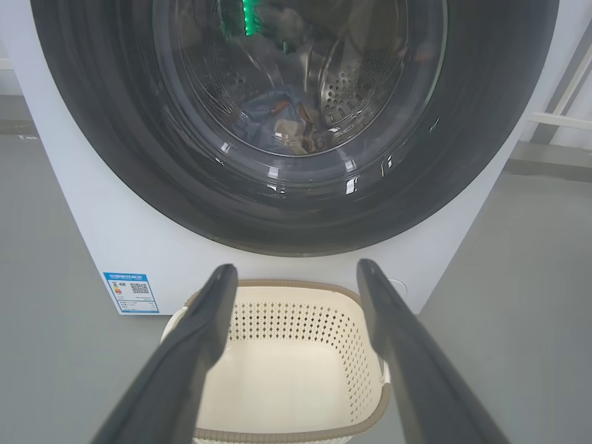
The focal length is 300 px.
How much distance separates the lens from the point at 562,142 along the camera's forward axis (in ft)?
4.134

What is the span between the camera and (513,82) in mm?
285

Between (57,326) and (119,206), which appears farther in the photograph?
(57,326)

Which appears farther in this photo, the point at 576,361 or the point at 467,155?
the point at 576,361

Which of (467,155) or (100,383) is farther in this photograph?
(100,383)

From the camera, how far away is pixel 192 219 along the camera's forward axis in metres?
0.378

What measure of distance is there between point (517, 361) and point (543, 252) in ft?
1.344

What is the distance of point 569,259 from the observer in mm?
787

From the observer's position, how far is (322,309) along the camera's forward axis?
0.512m

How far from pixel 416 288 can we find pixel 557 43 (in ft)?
1.314

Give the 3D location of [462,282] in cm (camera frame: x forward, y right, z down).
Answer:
(69.2, 38.4, 14.0)

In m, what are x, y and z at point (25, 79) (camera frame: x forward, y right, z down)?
(0.303, -0.278, -0.147)

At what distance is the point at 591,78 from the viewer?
3.640ft

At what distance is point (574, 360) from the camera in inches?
21.65

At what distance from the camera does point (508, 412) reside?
1.547ft

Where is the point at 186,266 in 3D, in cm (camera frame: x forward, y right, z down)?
(47.6, -16.9, 6.9)

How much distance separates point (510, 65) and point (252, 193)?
30.3 cm

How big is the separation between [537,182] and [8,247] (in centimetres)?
167.2

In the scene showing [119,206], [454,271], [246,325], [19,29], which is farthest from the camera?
[454,271]

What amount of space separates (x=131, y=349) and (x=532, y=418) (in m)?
0.665

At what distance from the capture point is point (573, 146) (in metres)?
1.260

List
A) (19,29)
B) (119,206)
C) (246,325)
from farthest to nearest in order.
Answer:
(246,325) > (119,206) > (19,29)

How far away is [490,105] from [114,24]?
1.220ft
